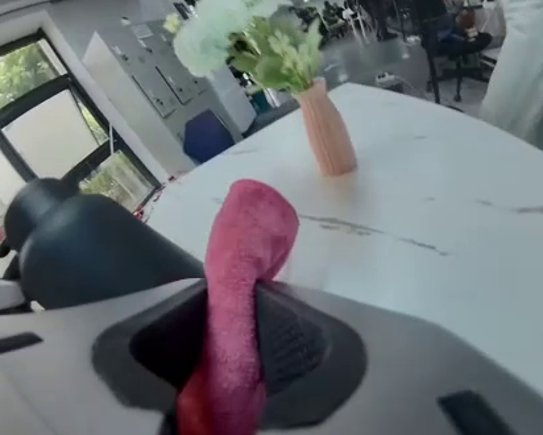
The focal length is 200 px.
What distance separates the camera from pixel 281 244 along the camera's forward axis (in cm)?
12.5

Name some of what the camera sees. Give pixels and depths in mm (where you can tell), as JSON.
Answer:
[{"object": "kettle", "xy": [86, 248]}, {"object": "folded pink cloth", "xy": [237, 293], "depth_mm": 100}]

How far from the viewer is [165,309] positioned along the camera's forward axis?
2.70 inches

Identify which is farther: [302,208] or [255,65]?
[302,208]

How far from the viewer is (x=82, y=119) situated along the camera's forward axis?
1.220 meters

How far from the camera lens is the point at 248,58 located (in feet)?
0.505

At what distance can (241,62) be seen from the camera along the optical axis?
0.159 meters

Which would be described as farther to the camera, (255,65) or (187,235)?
(187,235)

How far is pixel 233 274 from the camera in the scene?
10.3cm

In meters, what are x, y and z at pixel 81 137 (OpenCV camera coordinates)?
(-1.766, -0.690, 1.236)

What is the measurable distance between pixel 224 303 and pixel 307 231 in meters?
0.177

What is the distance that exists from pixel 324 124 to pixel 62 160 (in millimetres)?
2084

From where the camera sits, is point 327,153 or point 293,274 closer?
point 293,274

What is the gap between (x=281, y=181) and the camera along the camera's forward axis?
35.6 cm

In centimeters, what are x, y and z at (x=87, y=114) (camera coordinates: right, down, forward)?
(-177.9, -96.3, 125.6)

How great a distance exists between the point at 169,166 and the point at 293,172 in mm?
1724

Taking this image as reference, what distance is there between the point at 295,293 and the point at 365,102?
0.481 m

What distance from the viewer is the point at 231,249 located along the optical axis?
107 millimetres
